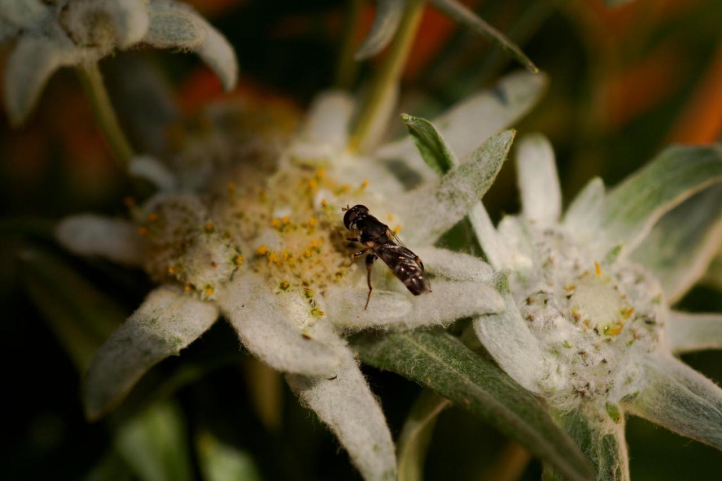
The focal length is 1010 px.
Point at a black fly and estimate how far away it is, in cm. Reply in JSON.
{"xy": [384, 250], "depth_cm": 6.6}
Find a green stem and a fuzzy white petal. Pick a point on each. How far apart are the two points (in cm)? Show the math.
Green stem: at (105, 113), depth ≈ 7.3 cm
Fuzzy white petal: at (476, 118), depth ≈ 7.7 cm
Gap in the image plane ≈ 2.7 cm
Depth gap = 7.7 - 7.3 = 0.4 cm
Total distance = √(gap in the image plane² + depth gap²) = √(2.7² + 0.4²) = 2.7 cm
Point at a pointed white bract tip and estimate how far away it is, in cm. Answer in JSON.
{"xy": [144, 345], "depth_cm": 6.2}
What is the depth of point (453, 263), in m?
0.065
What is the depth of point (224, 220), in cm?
7.0
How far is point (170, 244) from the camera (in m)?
0.069
